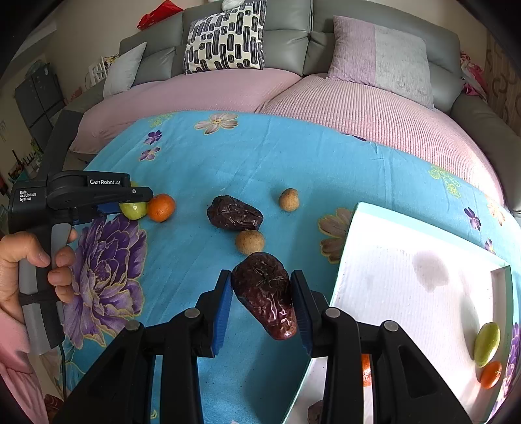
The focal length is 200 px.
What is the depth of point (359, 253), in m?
0.172
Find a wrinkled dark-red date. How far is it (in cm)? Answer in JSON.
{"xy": [261, 284], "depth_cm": 10.4}
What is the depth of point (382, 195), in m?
0.215
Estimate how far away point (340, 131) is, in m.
0.307
